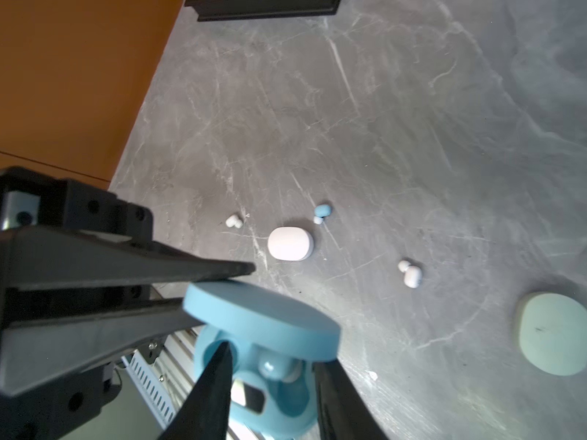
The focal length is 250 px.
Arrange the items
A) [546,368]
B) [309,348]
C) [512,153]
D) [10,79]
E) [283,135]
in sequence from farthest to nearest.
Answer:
[10,79] > [283,135] > [512,153] > [546,368] > [309,348]

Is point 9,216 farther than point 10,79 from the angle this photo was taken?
No

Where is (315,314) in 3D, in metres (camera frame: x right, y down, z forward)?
(0.008, 0.032, 0.093)

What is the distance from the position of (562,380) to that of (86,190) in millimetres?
374

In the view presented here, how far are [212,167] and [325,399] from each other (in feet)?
1.322

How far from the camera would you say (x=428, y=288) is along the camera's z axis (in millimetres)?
276

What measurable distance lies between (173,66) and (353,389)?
0.633 m

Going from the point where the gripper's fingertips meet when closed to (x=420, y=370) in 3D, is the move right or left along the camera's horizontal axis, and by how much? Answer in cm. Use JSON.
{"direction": "right", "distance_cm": 13.7}

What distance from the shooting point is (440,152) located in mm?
289

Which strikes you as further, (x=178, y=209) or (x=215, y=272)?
(x=178, y=209)

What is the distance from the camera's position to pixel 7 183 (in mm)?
89

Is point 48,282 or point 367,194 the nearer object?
point 48,282

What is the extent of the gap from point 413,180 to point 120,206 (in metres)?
0.289

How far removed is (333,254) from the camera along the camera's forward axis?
321 mm

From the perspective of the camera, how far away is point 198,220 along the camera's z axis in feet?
1.386

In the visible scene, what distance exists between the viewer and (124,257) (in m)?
0.082

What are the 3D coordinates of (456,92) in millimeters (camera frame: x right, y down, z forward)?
(182, -134, 291)

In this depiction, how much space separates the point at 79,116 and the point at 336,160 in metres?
0.572

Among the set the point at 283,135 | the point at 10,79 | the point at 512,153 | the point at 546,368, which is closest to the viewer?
the point at 546,368

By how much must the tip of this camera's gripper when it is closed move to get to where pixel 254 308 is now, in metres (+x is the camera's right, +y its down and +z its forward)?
(-0.005, -0.023, -0.018)

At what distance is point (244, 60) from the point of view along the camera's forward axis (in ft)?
1.405

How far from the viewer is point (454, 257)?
27.1 cm

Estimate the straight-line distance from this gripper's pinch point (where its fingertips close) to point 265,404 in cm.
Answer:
2.1

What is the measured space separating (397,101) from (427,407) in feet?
1.038

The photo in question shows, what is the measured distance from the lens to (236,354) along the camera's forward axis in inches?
4.17

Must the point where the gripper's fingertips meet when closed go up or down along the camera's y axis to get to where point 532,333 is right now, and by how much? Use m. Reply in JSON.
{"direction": "down", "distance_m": 0.038}

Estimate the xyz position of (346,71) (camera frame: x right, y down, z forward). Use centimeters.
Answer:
(7.2, -19.3, 34.7)
